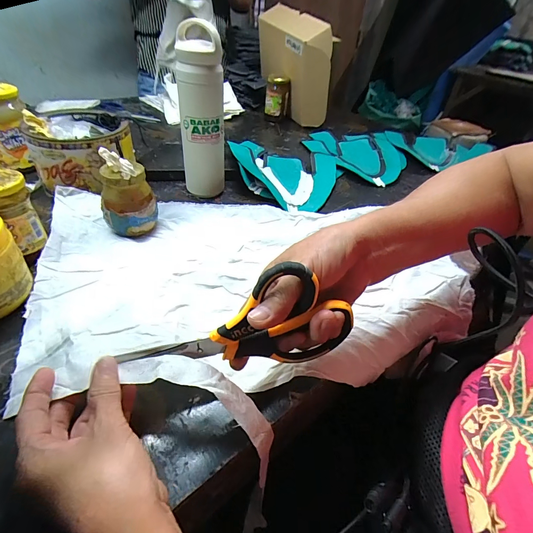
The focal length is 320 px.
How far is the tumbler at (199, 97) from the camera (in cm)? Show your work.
Endpoints: (198, 17), (200, 198)
Real size ≈ 28.5 cm
Size in pixels = √((200 − 198)² + (198 − 17)²) = 181 px
Distance = focal length × real size ÷ size in pixels = 320 × 28.5 ÷ 181 = 50.4 cm
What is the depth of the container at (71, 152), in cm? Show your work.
Endpoints: (27, 150), (135, 151)
Real size ≈ 18.2 cm
Size in pixels = √((135 − 27)² + (151 − 150)²) = 108 px
Distance = focal length × real size ÷ size in pixels = 320 × 18.2 ÷ 108 = 53.9 cm
